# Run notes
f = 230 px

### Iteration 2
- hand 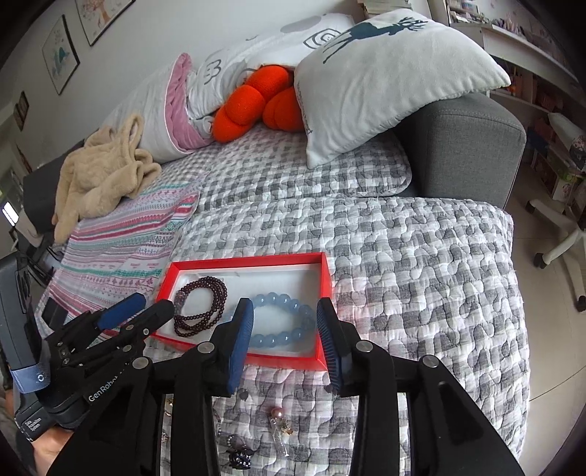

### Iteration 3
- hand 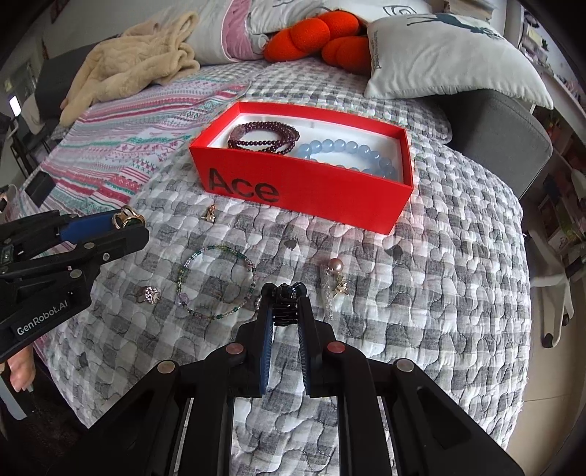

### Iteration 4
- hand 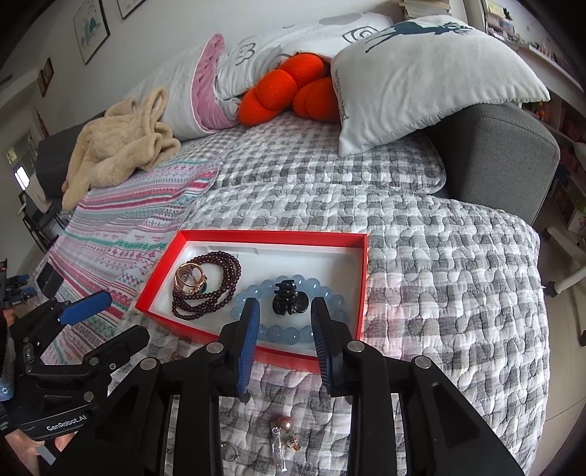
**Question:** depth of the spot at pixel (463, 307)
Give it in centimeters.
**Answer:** 15

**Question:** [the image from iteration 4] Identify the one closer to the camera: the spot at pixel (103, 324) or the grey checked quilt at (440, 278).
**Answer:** grey checked quilt at (440, 278)

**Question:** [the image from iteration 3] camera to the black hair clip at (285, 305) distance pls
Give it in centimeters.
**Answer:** 12

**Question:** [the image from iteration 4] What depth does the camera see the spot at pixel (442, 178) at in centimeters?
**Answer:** 29

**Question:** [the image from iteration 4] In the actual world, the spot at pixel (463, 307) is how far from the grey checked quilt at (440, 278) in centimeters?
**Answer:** 4

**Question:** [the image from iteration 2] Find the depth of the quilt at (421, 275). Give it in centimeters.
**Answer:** 21

